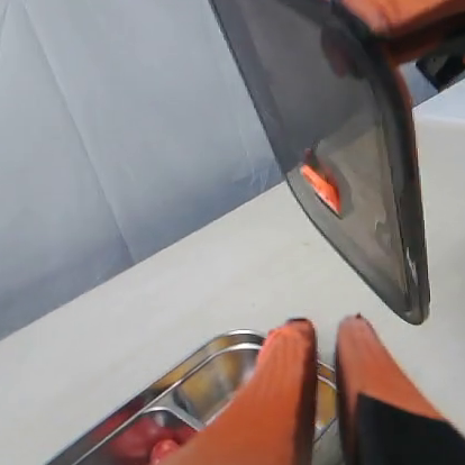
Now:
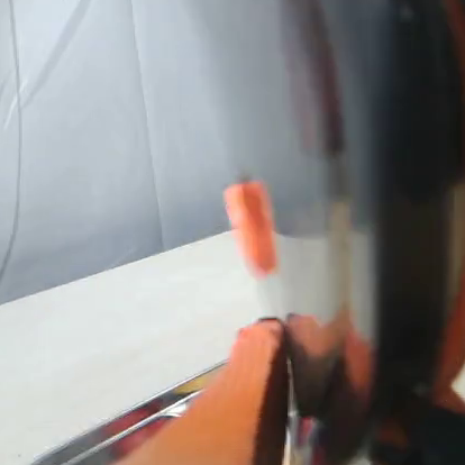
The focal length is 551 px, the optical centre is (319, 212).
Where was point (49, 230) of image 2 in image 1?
[17, 271]
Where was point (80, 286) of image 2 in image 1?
[56, 317]
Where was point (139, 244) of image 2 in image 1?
[109, 265]
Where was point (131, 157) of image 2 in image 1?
[80, 184]
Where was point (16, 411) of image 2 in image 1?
[12, 443]
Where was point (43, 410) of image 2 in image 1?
[37, 436]
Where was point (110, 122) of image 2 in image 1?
[50, 155]
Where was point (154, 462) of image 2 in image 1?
on the gripper
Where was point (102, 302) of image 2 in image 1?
[79, 326]
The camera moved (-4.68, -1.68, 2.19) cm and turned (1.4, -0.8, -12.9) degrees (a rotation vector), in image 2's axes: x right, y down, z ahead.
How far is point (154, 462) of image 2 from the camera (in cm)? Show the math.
Match in image 1: it moves with the camera, so can't triangulate
Depth ~ 6.8 cm
